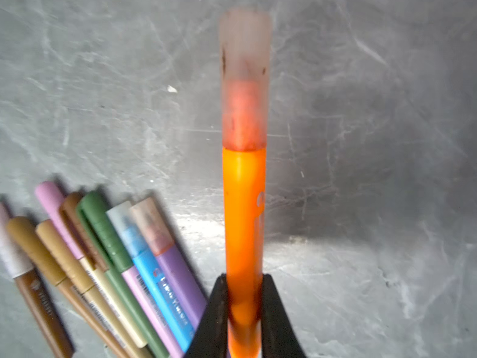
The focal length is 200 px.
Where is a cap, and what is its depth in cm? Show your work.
Position in the image: (18, 226)
Edges: (12, 218), (61, 281)
Span in the image = sqrt((61 - 12)^2 + (281 - 218)^2) = 80 px
Real span: about 5.8 cm
Distance from the camera = focal length * real span / span in the image = 200 * 5.8 / 80 = 14.5 cm
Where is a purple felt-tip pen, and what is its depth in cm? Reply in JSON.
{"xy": [146, 216], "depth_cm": 14.0}
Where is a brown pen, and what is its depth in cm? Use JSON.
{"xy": [28, 291], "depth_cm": 16.4}
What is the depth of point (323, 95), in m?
0.125
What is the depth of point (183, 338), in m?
0.148
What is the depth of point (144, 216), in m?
0.139
